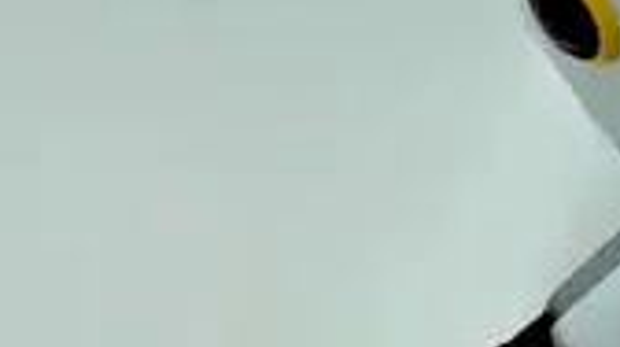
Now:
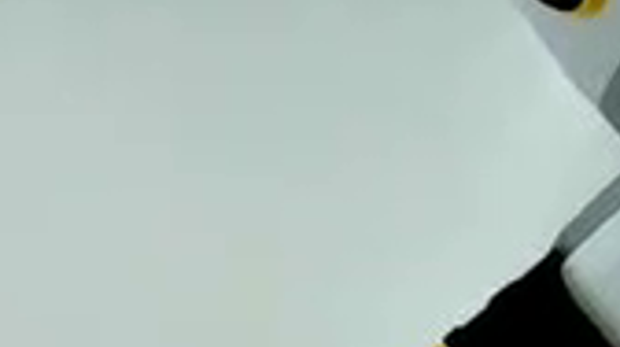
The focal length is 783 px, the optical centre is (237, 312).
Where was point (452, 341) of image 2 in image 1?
moved
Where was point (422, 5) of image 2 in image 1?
out of view
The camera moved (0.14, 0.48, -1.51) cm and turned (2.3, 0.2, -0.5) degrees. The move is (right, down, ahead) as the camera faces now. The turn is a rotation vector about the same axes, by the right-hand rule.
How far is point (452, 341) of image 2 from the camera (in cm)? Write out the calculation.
In image 1: it moved, so can't triangulate
Depth by eye ≈ 11.0 cm
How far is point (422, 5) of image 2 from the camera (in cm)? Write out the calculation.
In image 1: out of view, so can't triangulate
Depth by eye ≈ 61.9 cm
